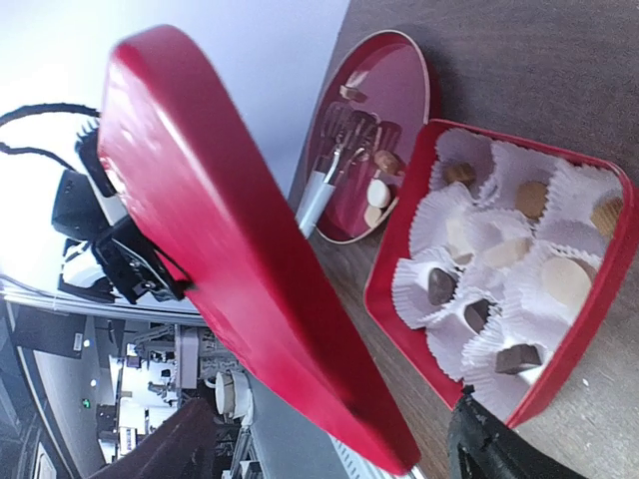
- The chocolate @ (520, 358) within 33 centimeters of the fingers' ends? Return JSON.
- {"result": true}
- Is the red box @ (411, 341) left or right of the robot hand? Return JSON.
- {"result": "right"}
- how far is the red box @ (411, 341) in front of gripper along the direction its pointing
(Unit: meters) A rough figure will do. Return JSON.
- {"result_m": 0.15}
